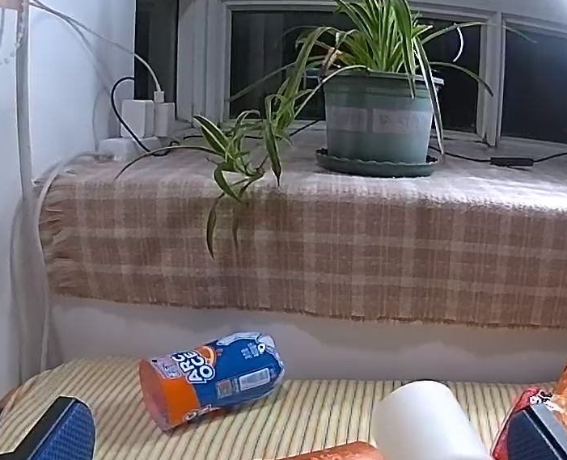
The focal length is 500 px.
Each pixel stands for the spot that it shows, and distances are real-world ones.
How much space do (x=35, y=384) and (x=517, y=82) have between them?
3.862 feet

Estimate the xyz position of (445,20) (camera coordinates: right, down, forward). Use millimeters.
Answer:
(385, -512, 1088)

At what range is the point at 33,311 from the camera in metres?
0.508

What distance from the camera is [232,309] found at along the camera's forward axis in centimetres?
50.5

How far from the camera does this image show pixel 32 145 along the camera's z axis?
497 mm

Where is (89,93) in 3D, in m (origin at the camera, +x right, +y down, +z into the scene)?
(-0.258, -0.185, 0.614)

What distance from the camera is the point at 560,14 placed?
1.020 m

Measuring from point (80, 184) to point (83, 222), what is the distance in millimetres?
40

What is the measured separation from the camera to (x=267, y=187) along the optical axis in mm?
472

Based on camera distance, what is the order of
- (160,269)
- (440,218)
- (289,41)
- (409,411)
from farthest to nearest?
(289,41) → (160,269) → (440,218) → (409,411)

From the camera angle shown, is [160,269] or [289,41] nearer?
[160,269]

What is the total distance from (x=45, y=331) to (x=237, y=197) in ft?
0.902

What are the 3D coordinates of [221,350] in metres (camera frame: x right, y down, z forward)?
(-0.055, 0.104, 0.424)

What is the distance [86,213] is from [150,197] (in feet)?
0.250

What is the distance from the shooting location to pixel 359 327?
493 mm

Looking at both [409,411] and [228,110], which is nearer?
[409,411]

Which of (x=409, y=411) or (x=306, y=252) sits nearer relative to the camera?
(x=409, y=411)

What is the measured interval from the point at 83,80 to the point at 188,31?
0.584 metres

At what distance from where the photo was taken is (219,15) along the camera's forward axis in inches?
44.59

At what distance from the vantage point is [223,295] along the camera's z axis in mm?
499

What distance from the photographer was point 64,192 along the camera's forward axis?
49.5cm

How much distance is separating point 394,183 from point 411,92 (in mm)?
114

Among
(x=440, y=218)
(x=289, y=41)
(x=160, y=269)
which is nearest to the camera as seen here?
(x=440, y=218)
